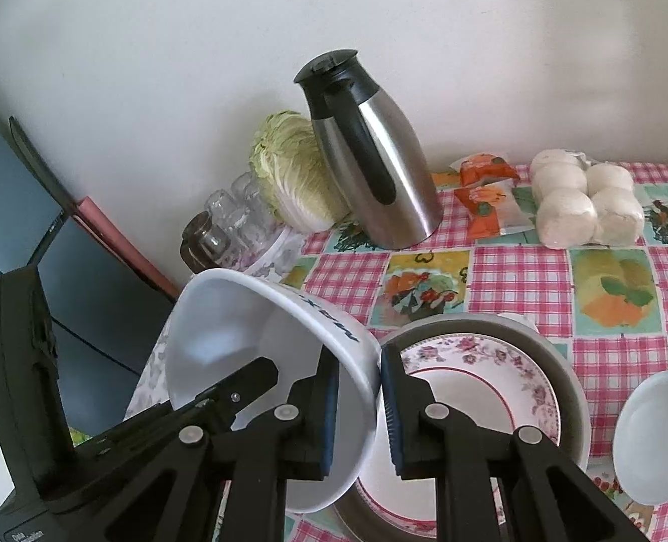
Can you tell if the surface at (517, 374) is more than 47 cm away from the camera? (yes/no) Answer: No
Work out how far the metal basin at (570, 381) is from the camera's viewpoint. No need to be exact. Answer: 18 cm
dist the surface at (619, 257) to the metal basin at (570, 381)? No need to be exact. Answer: 20 cm
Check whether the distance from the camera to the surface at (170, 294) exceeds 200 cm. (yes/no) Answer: No
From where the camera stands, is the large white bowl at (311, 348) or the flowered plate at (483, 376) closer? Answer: The large white bowl
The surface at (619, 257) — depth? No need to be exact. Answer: 25 cm
